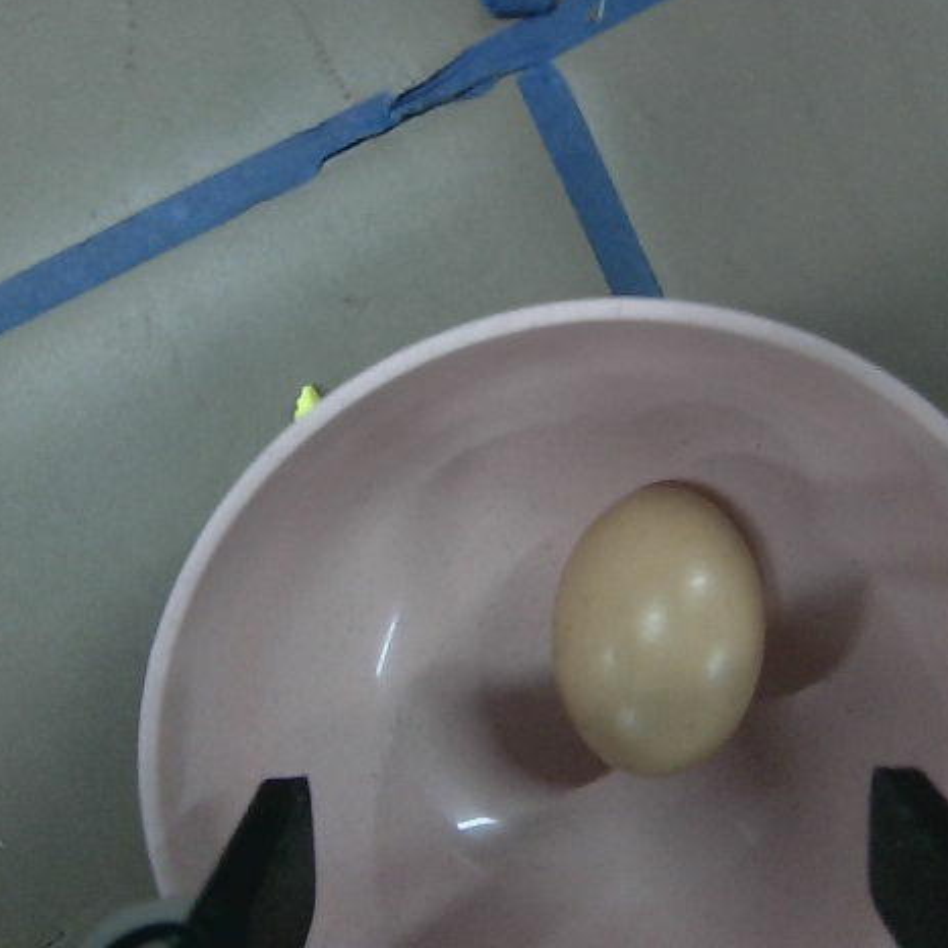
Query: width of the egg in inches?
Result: 1.6
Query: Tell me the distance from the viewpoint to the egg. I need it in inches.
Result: 6.9
